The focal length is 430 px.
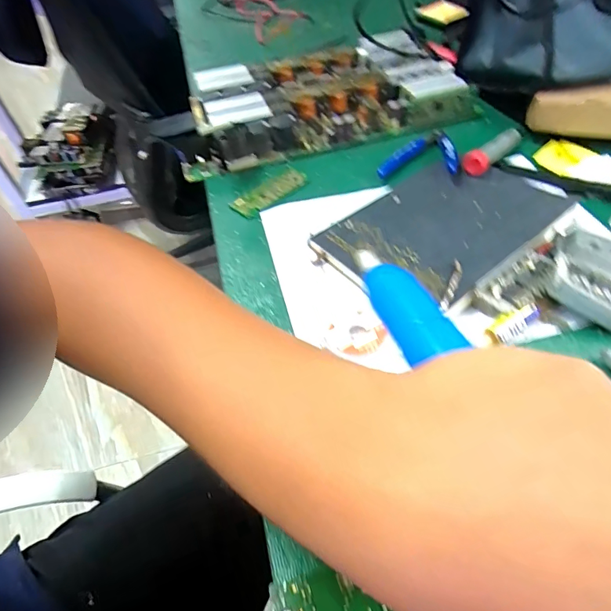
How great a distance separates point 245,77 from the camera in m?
0.563

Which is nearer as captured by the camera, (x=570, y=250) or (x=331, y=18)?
(x=570, y=250)

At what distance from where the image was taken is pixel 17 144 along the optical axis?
4.819 ft

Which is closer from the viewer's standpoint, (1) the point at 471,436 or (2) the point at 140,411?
(1) the point at 471,436

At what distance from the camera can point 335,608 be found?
19.5 centimetres

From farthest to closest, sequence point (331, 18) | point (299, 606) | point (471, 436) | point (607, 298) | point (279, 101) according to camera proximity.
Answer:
point (331, 18) > point (279, 101) > point (607, 298) > point (299, 606) > point (471, 436)

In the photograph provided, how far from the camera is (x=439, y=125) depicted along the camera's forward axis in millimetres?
522

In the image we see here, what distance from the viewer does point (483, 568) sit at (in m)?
0.099

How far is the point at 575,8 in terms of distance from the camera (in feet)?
1.509

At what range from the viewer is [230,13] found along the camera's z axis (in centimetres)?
85.5

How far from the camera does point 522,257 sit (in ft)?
1.126

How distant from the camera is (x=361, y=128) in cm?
50.7

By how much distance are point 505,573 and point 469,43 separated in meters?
0.658

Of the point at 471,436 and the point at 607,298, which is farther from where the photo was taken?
the point at 607,298

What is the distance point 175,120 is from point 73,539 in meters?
0.716

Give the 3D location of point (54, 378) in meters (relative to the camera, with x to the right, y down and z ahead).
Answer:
(-0.669, 0.194, 1.145)

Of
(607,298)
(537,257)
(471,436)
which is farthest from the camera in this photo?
(537,257)

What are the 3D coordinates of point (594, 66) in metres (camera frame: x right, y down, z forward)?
(0.313, -0.259, 0.466)

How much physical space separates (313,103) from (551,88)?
0.859 feet

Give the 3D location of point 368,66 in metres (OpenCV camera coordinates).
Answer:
(0.086, -0.327, 0.589)

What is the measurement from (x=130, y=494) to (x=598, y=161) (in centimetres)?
62.9

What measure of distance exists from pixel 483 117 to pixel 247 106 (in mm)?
294

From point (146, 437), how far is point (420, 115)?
3.448 ft
